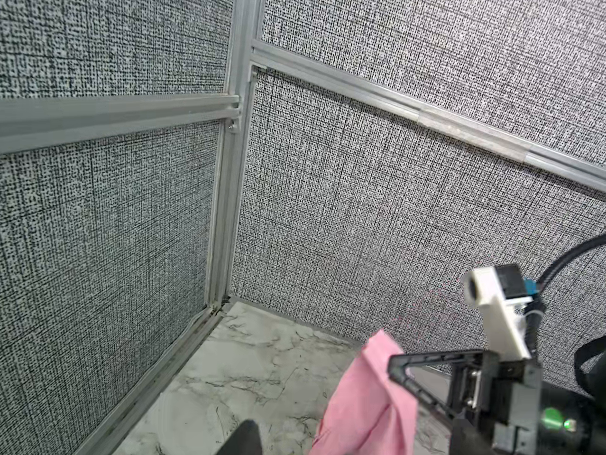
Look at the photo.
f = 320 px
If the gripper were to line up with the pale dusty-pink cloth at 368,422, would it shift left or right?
Right
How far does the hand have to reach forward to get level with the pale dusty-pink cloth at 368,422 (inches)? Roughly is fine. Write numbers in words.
Five inches
